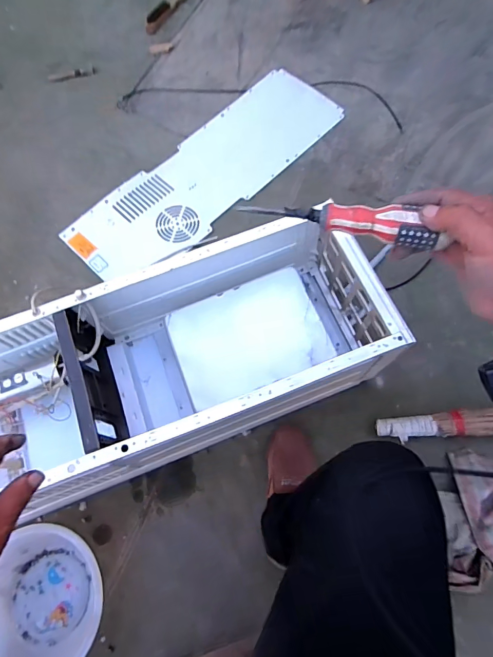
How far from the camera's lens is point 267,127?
1176mm

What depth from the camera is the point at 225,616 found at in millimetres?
729

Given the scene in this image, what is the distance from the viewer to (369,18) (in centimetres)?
135.9

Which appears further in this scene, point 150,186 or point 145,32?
point 145,32

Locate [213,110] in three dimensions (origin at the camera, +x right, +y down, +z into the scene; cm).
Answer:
(-9.9, -66.1, 120.6)

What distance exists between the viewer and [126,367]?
838 millimetres

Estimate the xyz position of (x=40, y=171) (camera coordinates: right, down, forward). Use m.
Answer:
(-0.584, -0.446, 1.126)

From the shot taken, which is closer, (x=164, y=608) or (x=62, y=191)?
(x=164, y=608)

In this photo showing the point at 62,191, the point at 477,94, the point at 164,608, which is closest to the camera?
the point at 164,608

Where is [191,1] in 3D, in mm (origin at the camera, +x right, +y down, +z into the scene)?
(-193, -1144, 1391)

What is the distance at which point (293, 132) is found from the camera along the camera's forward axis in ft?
3.83

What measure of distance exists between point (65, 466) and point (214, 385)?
0.28 meters

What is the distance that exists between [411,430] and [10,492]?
0.70 m

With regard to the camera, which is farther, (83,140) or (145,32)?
(145,32)

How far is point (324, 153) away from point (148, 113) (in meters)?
0.55

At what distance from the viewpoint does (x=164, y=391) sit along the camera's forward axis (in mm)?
860

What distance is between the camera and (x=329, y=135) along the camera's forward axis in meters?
1.17

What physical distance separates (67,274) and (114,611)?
758 mm

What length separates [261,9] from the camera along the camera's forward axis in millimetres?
1350

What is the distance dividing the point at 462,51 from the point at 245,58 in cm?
71.2

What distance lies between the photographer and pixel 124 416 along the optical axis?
787 millimetres

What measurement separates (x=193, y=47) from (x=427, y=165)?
2.774 ft

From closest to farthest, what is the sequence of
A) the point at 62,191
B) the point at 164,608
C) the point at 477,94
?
the point at 164,608 → the point at 62,191 → the point at 477,94
